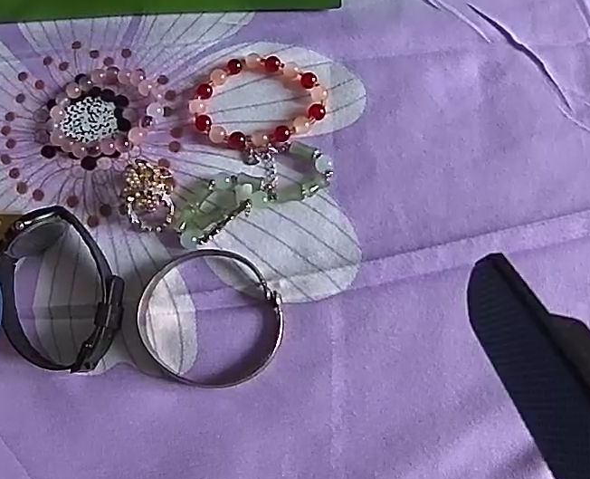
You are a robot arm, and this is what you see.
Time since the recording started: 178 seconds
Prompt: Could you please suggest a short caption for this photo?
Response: Bracelets, a watch and other jewellery laid out on a purple floral cloth.

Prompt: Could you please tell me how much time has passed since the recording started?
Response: 178 seconds have passed since the recording started.

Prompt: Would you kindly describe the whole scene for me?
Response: Several pieces of jewellery, including beaded bracelets, a metal bangle and a gold-toned ornate piece, lie beside a dark-strapped watch on a purple cloth with a large flower print. A dark gripper finger reaches in from the right, and a green edge shows along the top left.

Prompt: Tell me whether point column 145, row 474 is closer to the camera than point column 397, row 56. (yes/no)
Response: Yes.

Prompt: Would you say the black watch at pixel column 63, row 300 sits under 50 cm away from the camera? (yes/no)
Response: Yes.

Prompt: Pick the farther one: point column 273, row 6 or point column 141, row 331.
Response: Point column 273, row 6.

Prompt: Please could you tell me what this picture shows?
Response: It shows a small collection of jewellery and a watch on a purple flower-patterned cloth, with a dark gripper finger at the right.

